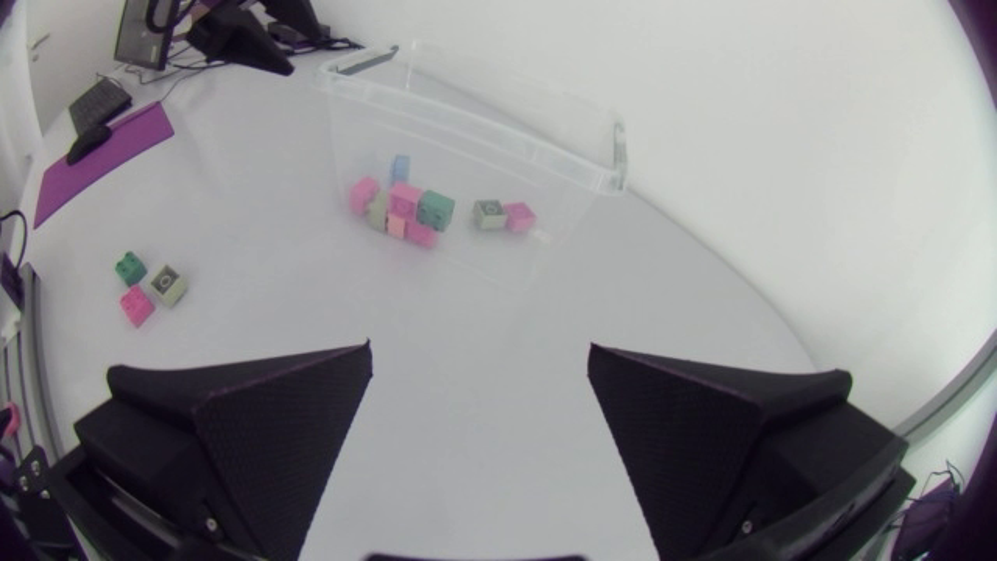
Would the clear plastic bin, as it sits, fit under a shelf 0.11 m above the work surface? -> no
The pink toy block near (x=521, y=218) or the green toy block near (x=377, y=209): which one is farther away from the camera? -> The green toy block is more distant.
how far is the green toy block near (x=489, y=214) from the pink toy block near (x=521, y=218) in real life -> About 0.028 m.
